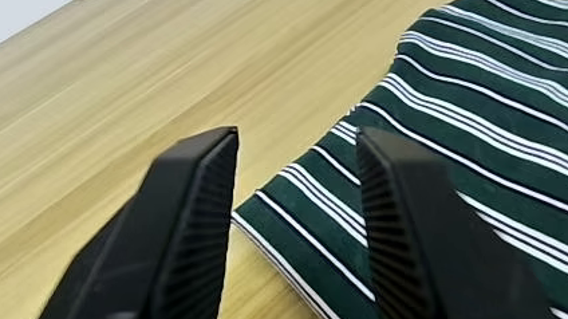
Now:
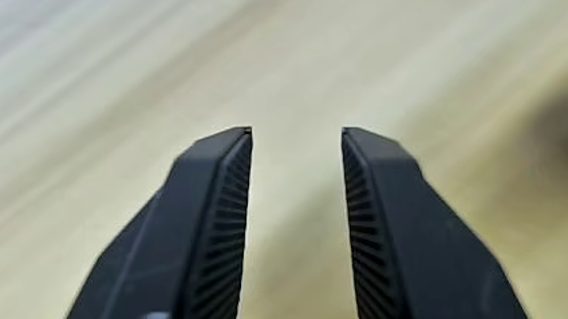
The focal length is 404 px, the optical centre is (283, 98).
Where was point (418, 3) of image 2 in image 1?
[276, 136]
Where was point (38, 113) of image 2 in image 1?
out of view
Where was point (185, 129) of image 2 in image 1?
[64, 252]
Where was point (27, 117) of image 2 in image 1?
out of view
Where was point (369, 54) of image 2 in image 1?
hidden
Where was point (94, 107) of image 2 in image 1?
out of view
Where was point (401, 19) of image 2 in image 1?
[261, 150]
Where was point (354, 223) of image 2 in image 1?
on the gripper
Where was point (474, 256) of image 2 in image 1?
on the gripper
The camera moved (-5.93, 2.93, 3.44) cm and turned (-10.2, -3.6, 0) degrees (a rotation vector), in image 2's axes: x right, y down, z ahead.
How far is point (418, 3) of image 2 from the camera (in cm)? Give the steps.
In image 1: (276, 136)
Lens distortion: small
Corrected for the turn = (276, 136) rotated by (10.2, 3.6, 0) degrees = (301, 64)
Shift in x = 301 - 418 = -117 px
Pixels from centre = 301 - 283 = 18 px
Depth = (focal length * move right - pixels from centre * move ahead) / shift = (404 * (-5.93) - 18 * 3.44) / (-117) = (-2395.72 - 61.92) / (-117) = -2457.64 / (-117) = 21.0 cm
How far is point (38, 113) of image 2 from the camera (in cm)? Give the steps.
In image 1: out of view, so can't triangulate
Depth by eye ≈ 29.8 cm
